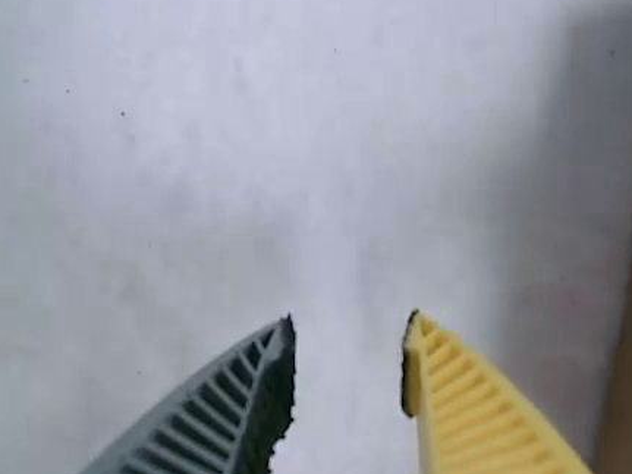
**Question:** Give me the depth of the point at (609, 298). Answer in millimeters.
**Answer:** 173

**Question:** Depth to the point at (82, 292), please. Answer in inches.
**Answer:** 6.9

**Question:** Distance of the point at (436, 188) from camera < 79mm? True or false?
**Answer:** False

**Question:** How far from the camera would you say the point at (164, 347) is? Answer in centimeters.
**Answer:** 17.2

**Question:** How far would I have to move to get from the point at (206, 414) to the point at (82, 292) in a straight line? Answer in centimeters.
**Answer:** 8.8

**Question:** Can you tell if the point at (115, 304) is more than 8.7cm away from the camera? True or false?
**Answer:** True

